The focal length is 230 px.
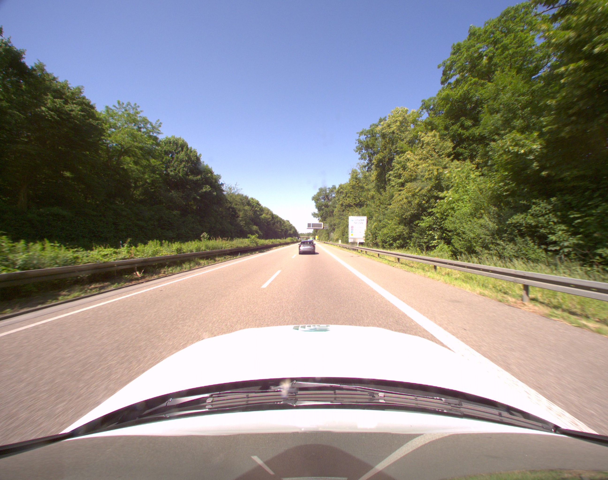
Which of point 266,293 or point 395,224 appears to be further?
point 395,224

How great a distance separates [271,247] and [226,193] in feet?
155

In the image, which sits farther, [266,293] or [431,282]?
[431,282]

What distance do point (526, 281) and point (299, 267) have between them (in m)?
9.02

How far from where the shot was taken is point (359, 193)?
55.7m

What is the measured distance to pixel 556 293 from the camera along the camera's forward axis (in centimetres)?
535

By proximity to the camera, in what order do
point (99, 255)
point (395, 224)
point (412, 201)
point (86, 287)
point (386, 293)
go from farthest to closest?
point (395, 224), point (412, 201), point (99, 255), point (86, 287), point (386, 293)

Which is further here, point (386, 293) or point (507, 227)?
point (507, 227)

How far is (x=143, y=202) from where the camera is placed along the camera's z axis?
1602 inches

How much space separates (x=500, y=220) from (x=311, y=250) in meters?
14.8

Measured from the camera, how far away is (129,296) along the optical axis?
20.6 feet

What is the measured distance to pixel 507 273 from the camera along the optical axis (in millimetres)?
5918

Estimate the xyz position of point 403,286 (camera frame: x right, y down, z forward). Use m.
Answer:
(2.96, 1.47, 7.10)

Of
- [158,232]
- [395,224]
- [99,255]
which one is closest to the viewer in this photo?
[99,255]

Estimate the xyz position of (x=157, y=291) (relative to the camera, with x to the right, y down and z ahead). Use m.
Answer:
(-4.52, 1.56, 6.83)

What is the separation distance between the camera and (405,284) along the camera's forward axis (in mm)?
7407

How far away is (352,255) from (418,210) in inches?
253

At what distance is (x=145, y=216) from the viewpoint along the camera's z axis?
110ft

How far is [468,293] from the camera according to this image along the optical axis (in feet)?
20.1

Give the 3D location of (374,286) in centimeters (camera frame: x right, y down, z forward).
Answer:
(213, 150, 728)

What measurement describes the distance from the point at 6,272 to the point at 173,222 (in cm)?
3760

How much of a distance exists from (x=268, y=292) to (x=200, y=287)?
240cm

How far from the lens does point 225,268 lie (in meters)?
11.9
